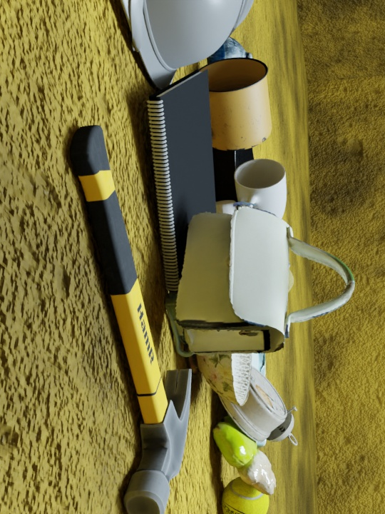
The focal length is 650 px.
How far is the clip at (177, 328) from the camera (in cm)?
71.6
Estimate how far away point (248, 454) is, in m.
0.867
